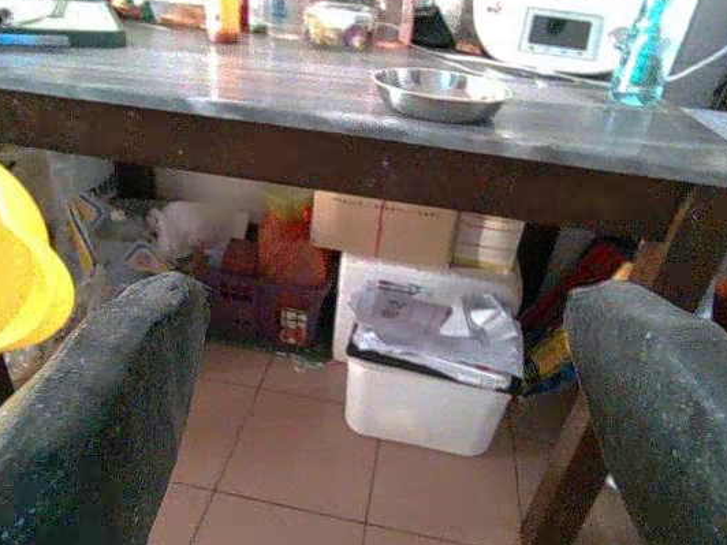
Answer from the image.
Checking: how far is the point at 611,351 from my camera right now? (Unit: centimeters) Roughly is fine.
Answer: 9cm
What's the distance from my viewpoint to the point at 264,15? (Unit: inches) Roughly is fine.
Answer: 39in
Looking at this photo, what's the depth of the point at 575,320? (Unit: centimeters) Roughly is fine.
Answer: 10cm
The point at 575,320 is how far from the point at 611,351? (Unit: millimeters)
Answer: 14mm
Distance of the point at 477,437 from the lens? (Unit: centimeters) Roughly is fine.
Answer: 108cm
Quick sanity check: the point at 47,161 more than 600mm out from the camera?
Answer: Yes
